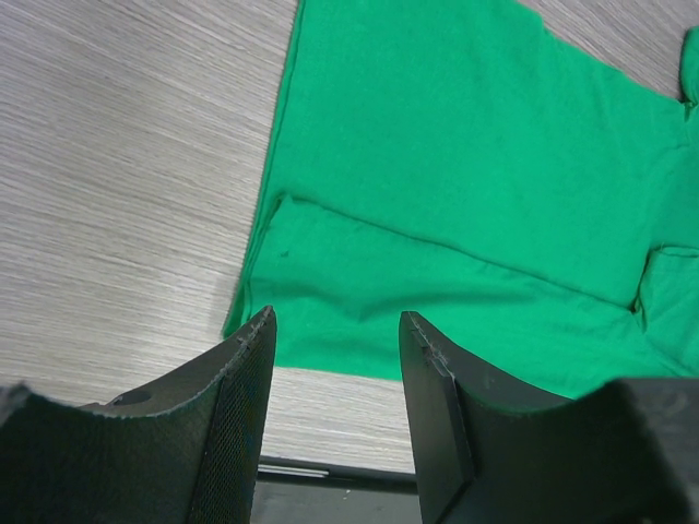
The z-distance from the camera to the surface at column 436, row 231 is 13 inches.
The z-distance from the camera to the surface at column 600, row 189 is 15 inches.
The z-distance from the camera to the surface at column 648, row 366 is 18 inches.
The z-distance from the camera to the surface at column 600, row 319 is 17 inches.
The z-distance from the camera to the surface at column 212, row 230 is 11 inches.
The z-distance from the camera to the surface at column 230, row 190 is 11 inches.
